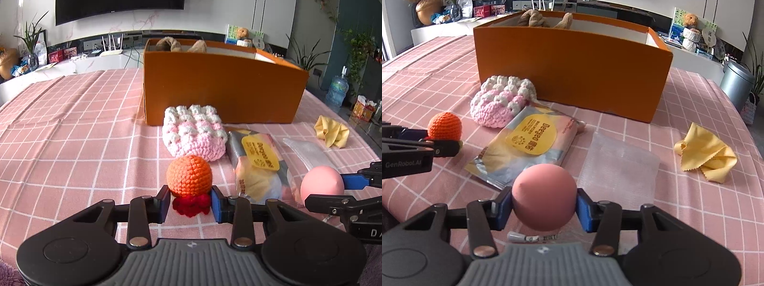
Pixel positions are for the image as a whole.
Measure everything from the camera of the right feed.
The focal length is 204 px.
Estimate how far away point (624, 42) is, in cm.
21.8
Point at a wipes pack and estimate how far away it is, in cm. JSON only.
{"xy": [531, 141], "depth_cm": 22.3}
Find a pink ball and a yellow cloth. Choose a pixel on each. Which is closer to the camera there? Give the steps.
Pink ball: at (544, 198), depth: about 11.9 cm
Yellow cloth: at (706, 156), depth: about 20.9 cm
Depths: 11.9 < 20.9
Closer: pink ball
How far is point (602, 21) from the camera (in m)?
0.375
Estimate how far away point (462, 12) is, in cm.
165.5
